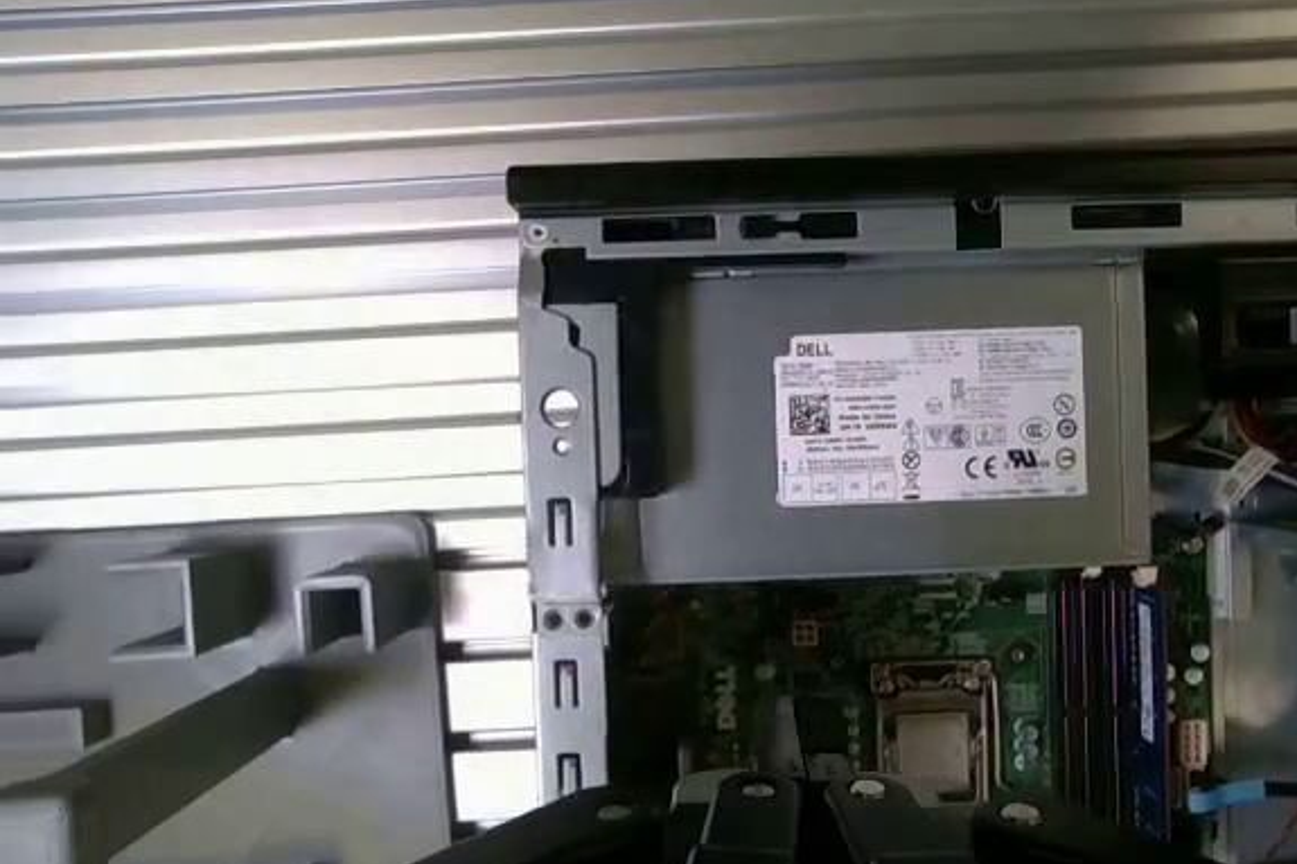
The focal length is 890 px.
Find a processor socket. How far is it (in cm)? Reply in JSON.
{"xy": [930, 720], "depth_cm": 36.4}
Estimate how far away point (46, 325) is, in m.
0.379
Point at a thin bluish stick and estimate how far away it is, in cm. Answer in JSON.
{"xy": [1146, 682], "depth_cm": 34.7}
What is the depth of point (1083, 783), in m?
0.364
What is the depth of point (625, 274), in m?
0.213
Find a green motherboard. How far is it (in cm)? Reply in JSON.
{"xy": [745, 673], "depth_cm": 36.7}
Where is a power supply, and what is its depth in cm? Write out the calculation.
Pixel: (901, 422)
Endpoints: (660, 425), (1145, 406)
Apparent span = sqrt((1145 - 660)^2 + (425 - 406)^2) = 485 px
Real span: about 12.2 cm
Depth = focal length * real span / apparent span = 890 * 12.2 / 485 = 22.4 cm
